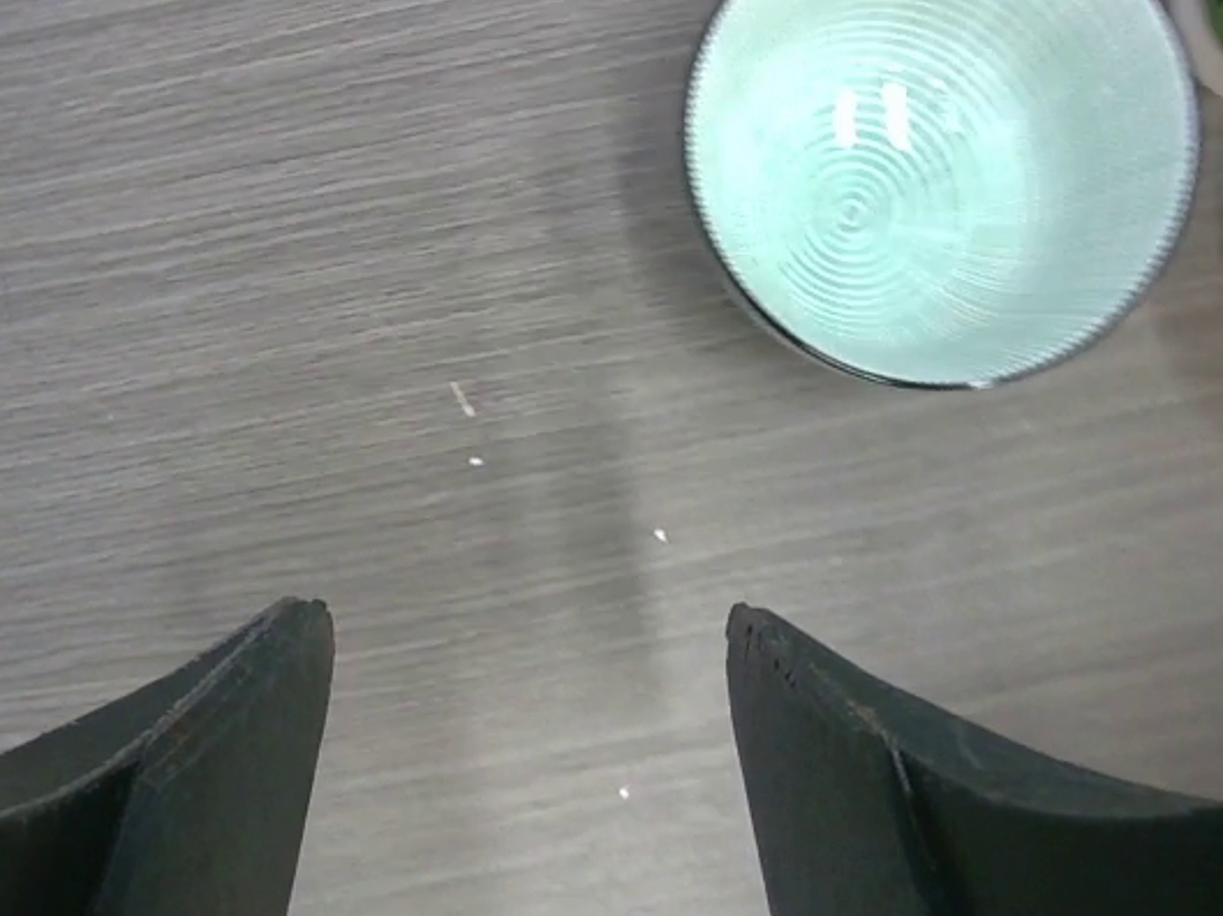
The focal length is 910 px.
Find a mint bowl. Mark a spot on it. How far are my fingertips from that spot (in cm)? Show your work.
Where the fingertips would meet: at (527, 627), depth ≈ 14.9 cm
Mint bowl: at (944, 146), depth ≈ 23.7 cm
Forward = object depth - fingertip depth = 23.7 - 14.9 = 8.8 cm
Right of the fingertips ≈ 10.8 cm
Down from the fingertips ≈ -11.5 cm
Total distance = √(forward² + right² + down²) = √(8.8² + 10.8² + (-11.5)²) = 18.1 cm
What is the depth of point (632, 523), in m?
0.253
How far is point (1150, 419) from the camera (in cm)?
25.2
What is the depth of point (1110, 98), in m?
0.208
